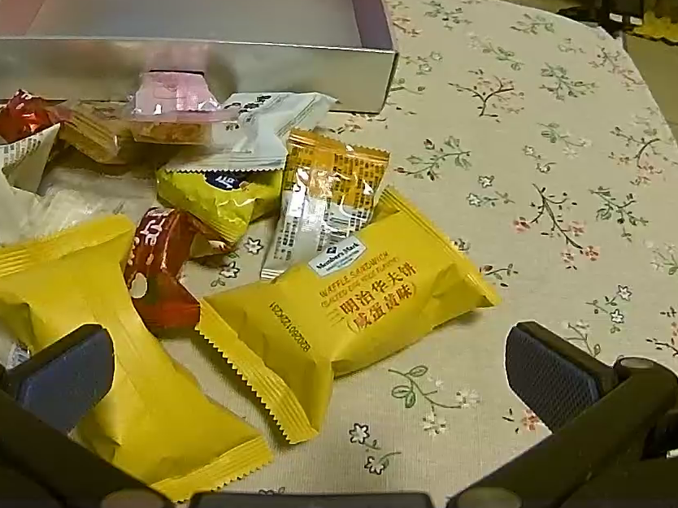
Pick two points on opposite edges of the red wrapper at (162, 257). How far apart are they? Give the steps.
Real size ≈ 5.1 cm
Edges: (161, 329), (163, 208)
Size in the image = √((163 - 161)² + (329 - 208)²) = 121 px
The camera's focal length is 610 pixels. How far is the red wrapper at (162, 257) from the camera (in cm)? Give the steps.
Depth = focal length · real size / size in the image = 610 · 5.1 / 121 = 25.7 cm
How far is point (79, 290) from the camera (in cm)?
19.9
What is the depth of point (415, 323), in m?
0.246
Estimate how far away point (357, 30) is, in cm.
43.2
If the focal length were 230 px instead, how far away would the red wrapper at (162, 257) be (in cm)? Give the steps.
Depth = focal length · real size / size in the image = 230 · 5.1 / 121 = 9.7 cm
